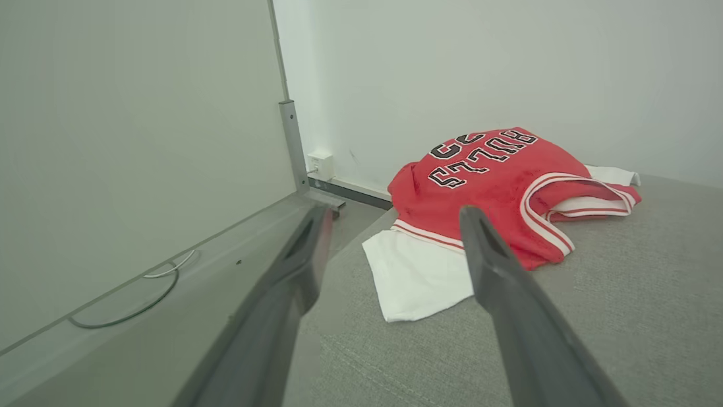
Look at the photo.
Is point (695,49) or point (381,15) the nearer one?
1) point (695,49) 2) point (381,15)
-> 1) point (695,49)
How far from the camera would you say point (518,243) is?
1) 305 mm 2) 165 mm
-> 1) 305 mm
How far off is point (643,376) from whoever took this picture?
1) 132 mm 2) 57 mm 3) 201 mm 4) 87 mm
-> 3) 201 mm
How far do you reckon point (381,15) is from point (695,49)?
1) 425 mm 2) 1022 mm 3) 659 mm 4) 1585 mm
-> 3) 659 mm
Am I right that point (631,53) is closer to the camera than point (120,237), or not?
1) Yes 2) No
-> 1) Yes
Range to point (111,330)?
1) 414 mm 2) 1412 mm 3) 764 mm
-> 3) 764 mm
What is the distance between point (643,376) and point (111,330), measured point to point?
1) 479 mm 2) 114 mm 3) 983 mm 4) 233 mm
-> 3) 983 mm
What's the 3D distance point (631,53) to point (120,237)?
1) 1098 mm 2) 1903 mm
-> 1) 1098 mm
